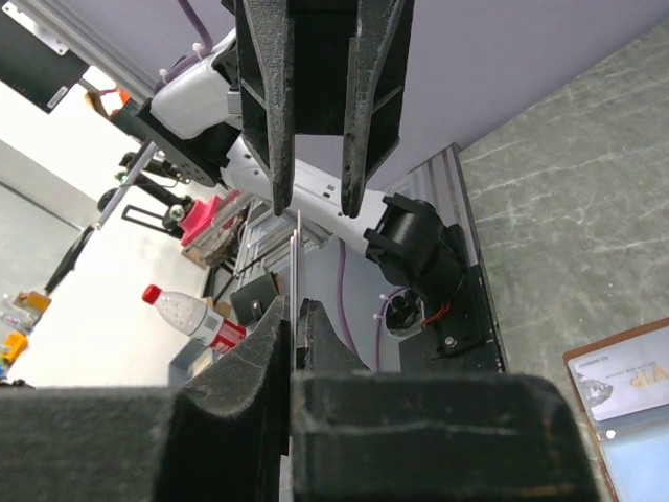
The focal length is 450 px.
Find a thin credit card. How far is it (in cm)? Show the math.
Pixel: (648, 371)
Opposite edges: (632, 338), (655, 406)
Apparent span = sqrt((655 - 632)^2 + (406 - 338)^2) = 72 px
Real span ≈ 5.6 cm
Distance = focal length * real span / apparent span = 450 * 5.6 / 72 = 35.0 cm
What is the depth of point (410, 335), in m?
0.591
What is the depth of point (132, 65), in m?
0.719
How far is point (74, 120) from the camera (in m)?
3.179
